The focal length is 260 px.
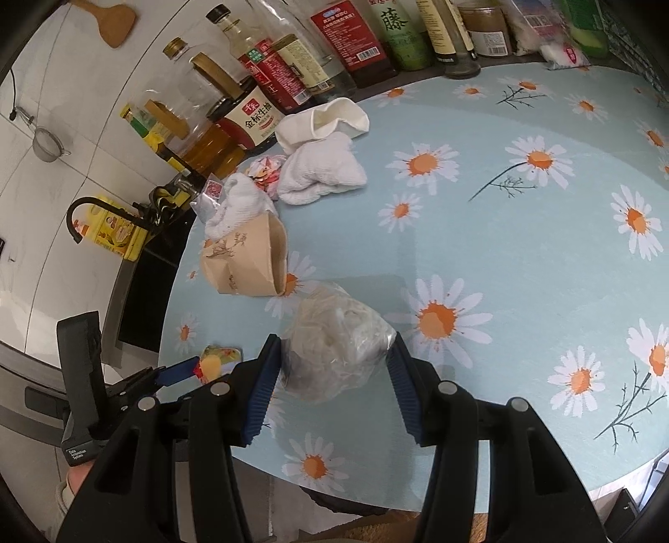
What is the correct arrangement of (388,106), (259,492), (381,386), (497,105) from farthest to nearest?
1. (259,492)
2. (388,106)
3. (497,105)
4. (381,386)

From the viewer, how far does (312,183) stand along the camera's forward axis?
0.233 metres

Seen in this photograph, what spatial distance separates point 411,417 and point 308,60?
1.229 ft

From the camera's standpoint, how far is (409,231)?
181 mm

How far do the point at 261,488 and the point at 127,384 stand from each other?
1.255m

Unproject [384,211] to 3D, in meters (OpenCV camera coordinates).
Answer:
(0.043, -0.053, 0.200)

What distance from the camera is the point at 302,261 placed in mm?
228

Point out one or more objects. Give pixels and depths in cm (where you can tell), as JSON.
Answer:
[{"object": "green-labelled bottle", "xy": [395, 29]}, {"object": "red-and-cream label", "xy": [250, 114], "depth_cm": 31.5}]

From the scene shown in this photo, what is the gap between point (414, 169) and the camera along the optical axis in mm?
200

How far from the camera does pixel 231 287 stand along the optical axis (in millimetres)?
227

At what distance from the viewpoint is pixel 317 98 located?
0.312m

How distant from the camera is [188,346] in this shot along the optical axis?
0.926 feet

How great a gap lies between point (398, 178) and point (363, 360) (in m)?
0.167

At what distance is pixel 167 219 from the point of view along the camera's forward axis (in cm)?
54.0

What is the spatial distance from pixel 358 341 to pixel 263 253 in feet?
0.440

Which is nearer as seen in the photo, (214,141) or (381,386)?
(381,386)

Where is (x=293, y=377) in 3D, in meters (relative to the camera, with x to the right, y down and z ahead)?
(-0.016, 0.043, 0.104)

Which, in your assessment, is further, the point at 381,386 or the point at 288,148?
the point at 288,148
